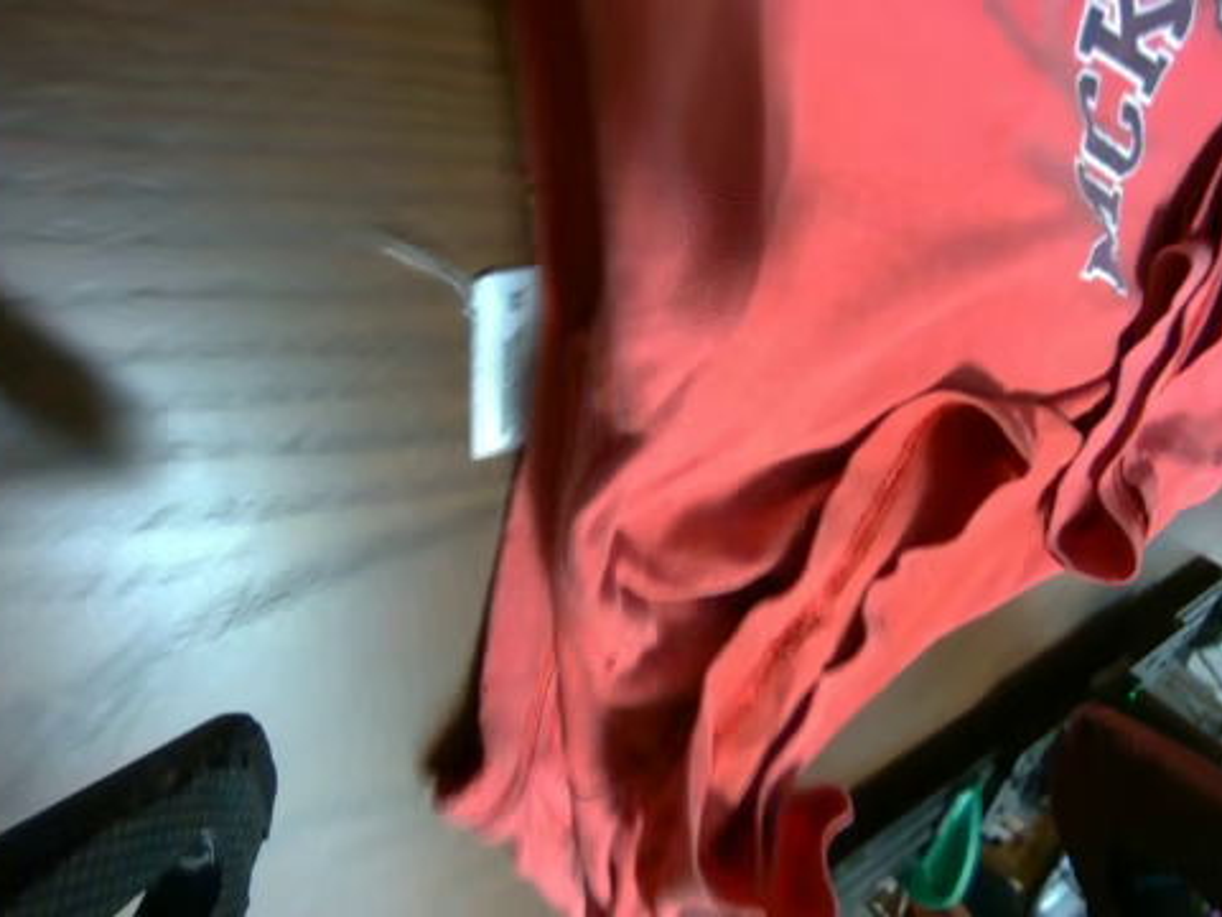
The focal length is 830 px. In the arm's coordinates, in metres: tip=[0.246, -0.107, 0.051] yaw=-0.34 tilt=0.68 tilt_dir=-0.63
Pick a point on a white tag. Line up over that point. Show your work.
White tag: at (500, 357)
Going straight down, the gripper lands at: (424, 487)
Gap right in the image ≈ 0.015 m
Gap up in the image ≈ 0.019 m
Image right, in the arm's axes = (cos(yaw), sin(yaw)) = (cos(-0.34), sin(-0.34)) = (0.943, -0.333)
Image up, in the arm's axes = (-sin(yaw), cos(yaw)) = (0.333, 0.943)
Move = gap right * image right + gap up * image up = 0.015 * (0.943, -0.333) + 0.019 * (0.333, 0.943) = (0.020, 0.013) m
New position = tip + move = (0.246, -0.107) + (0.020, 0.013) = (0.266, -0.094) m
Length of the move = sqrt(0.020^2 + 0.013^2) = 0.024 m
Lined up already (within 0.02 m)? 0.024 >= 0.02, so no
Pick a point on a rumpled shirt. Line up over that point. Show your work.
Rumpled shirt: at (864, 383)
Going straight down, the gripper lands at: (424, 487)
Gap right in the image ≈ 0.084 m
Gap up in the image ≈ -0.001 m
Image right, in the arm's axes = (cos(yaw), sin(yaw)) = (cos(-0.34), sin(-0.34)) = (0.943, -0.333)
Image up, in the arm's axes = (-sin(yaw), cos(yaw)) = (0.333, 0.943)
Move = gap right * image right + gap up * image up = 0.084 * (0.943, -0.333) + (-0.001) * (0.333, 0.943) = (0.079, -0.029) m
New position = tip + move = (0.246, -0.107) + (0.079, -0.029) = (0.325, -0.136) m
Length of the move = sqrt(0.079^2 + (-0.029)^2) = 0.084 m
Lined up already (within 0.02 m)? 0.084 >= 0.02, so no
